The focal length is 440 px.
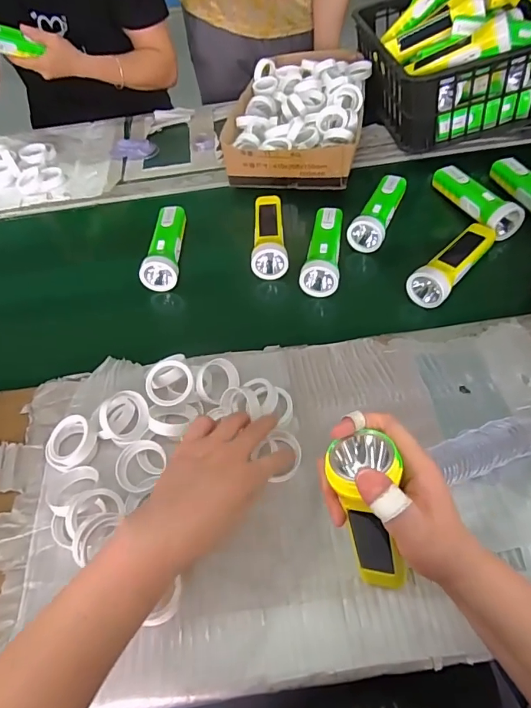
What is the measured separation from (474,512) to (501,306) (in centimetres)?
39.0

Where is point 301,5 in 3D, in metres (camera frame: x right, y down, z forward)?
(0.070, -0.683, 0.865)

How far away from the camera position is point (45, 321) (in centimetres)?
85.2

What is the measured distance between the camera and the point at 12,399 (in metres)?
0.533

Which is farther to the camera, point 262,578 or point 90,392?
point 90,392

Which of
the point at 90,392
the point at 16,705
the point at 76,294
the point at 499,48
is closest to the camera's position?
the point at 16,705

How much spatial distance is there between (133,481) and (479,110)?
2.384 ft

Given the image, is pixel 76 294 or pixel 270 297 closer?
pixel 270 297

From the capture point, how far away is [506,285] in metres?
0.681

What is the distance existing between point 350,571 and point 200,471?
16.8 centimetres

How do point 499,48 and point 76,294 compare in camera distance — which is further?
point 76,294

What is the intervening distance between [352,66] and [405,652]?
856mm

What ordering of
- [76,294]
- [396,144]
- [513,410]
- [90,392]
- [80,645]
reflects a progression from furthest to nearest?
[76,294] → [396,144] → [90,392] → [513,410] → [80,645]

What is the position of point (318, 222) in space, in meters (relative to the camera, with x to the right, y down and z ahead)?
(0.077, -0.192, 0.647)

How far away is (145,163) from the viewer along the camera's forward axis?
79.2cm

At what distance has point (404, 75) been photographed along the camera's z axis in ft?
2.134

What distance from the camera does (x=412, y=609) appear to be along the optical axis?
0.377 metres

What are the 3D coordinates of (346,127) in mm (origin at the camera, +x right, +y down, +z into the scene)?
(125, -351, 686)

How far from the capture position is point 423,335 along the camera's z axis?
55.1 centimetres

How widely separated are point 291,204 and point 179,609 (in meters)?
0.609

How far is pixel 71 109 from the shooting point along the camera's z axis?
0.933 m

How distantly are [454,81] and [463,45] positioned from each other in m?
0.047

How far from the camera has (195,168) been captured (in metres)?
0.789
